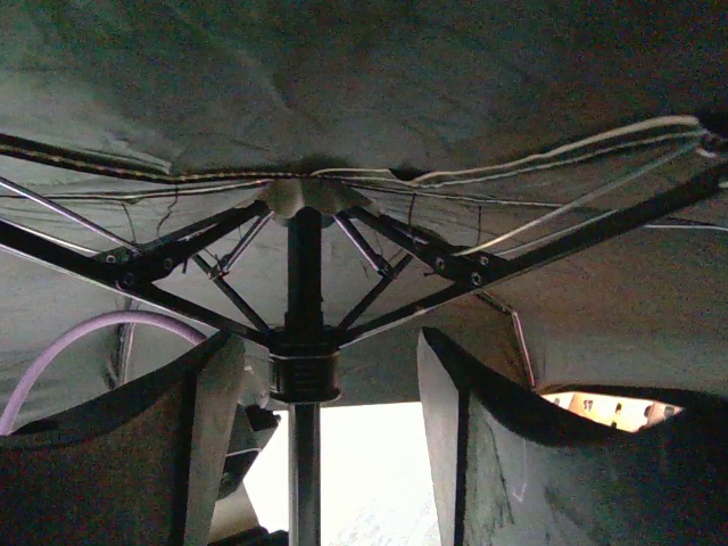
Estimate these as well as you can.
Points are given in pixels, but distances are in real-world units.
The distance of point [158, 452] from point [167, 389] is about 0.012 m.
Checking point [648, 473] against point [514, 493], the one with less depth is point [648, 473].
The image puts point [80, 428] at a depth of 0.070 m.
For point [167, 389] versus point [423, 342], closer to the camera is point [167, 389].
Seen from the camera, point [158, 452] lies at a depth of 0.081 m.
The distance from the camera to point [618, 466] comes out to 0.044 m.
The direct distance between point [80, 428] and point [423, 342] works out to 0.083 m.
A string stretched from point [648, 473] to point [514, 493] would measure 0.026 m.
